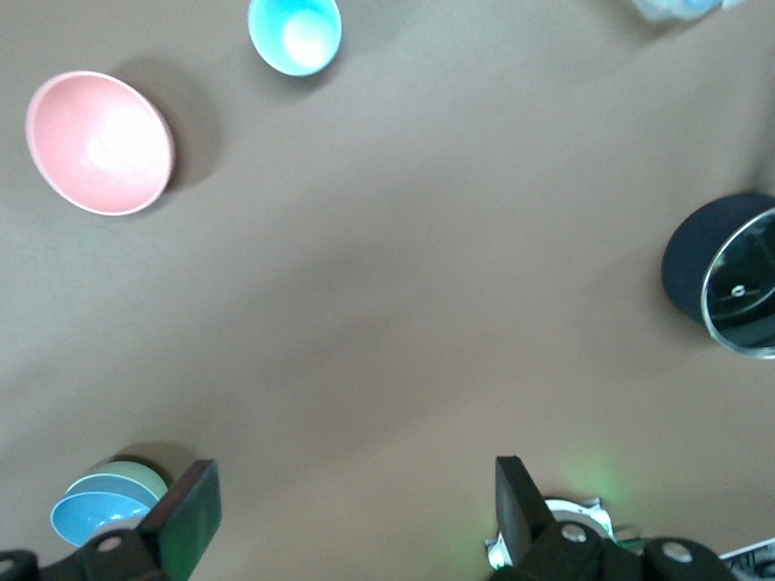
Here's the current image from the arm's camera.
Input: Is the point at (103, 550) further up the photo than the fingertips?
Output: no
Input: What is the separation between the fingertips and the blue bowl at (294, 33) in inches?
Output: 17.4 inches
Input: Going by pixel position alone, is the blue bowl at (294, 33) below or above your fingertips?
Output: above
